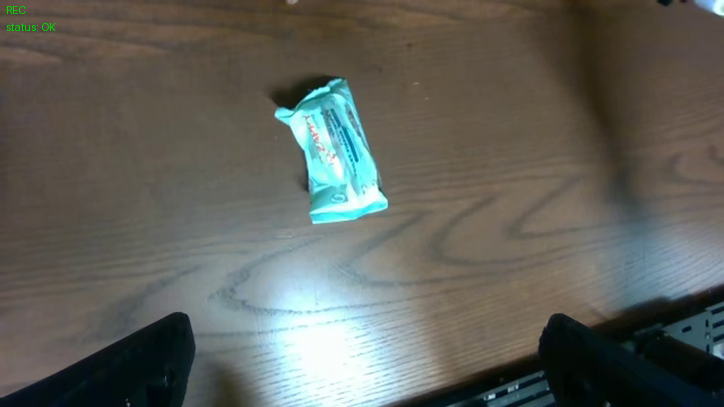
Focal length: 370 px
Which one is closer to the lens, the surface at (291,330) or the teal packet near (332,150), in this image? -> the teal packet near (332,150)
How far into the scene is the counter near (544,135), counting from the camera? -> roughly 40.6 cm
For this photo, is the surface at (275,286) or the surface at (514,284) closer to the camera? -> the surface at (275,286)
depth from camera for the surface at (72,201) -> roughly 29.6 cm
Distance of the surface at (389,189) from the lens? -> roughly 36.6 cm
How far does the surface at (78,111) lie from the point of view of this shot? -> roughly 29.0 cm
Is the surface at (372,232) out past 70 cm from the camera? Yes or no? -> no
